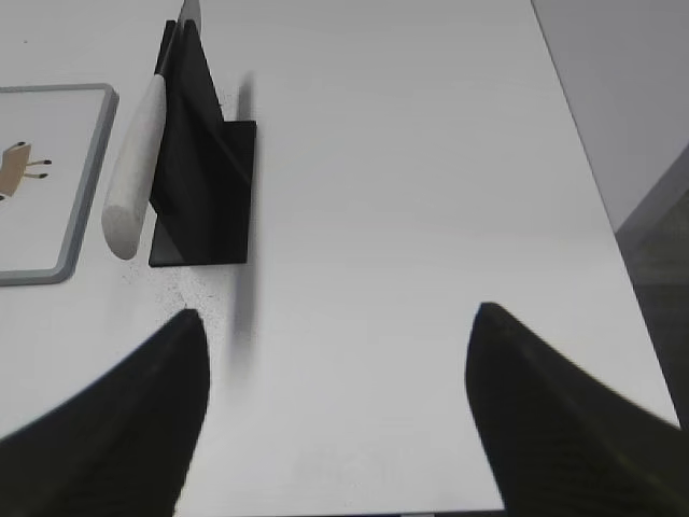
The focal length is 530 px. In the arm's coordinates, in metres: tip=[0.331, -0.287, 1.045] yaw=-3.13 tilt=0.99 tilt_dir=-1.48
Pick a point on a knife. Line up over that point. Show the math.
Knife: at (135, 177)
Going straight down, the gripper lands at: (388, 494)
Gap right in the picture ≈ -0.126 m
Gap up in the picture ≈ 0.146 m
Picture right, in the arm's axes = (cos(yaw), sin(yaw)) = (cos(-3.13), sin(-3.13)) = (-1.000, -0.012)
Picture up, in the arm's axes = (-sin(yaw), cos(yaw)) = (0.012, -1.000)
Move = gap right × picture right + gap up × picture up = -0.126 × (-1.000, -0.012) + 0.146 × (0.012, -1.000) = (0.128, -0.144) m
Goal = tip + move = (0.331, -0.287) + (0.128, -0.144) = (0.459, -0.431) m
Length of the move = √(0.128² + (-0.144)²) = 0.193 m
Lined up already (within 0.02 m)? 0.193 ≥ 0.02, so no
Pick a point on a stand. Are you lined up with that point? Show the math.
Stand: at (204, 183)
Going straight down, the gripper lands at: (388, 494)
Gap right in the picture ≈ -0.131 m
Gap up in the picture ≈ 0.223 m
Picture right, in the arm's axes = (cos(yaw), sin(yaw)) = (cos(-3.13), sin(-3.13)) = (-1.000, -0.012)
Picture up, in the arm's axes = (-sin(yaw), cos(yaw)) = (0.012, -1.000)
Move = gap right × picture right + gap up × picture up = -0.131 × (-1.000, -0.012) + 0.223 × (0.012, -1.000) = (0.134, -0.221) m
Goal = tip + move = (0.331, -0.287) + (0.134, -0.221) = (0.465, -0.508) m
Length of the move = √(0.134² + (-0.221)²) = 0.258 m
Lined up (within 0.02 m)? 0.258 ≥ 0.02, so no
